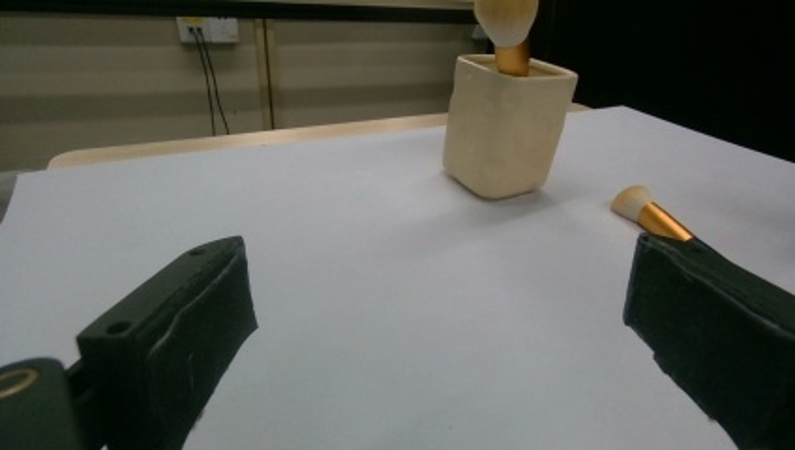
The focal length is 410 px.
In the robot's view, is the cream square cup at pixel [507, 117] wider than 20 centimetres? Answer in JSON. Answer: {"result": false}
The cream square cup at pixel [507, 117] stays put; if you carried the small brush at pixel [632, 205] there, would you move it right or left across the image? Answer in JSON. Answer: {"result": "left"}
When the cream square cup at pixel [507, 117] is moved to the small brush at pixel [632, 205], is the motion up or down in the image? Answer in JSON. Answer: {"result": "down"}
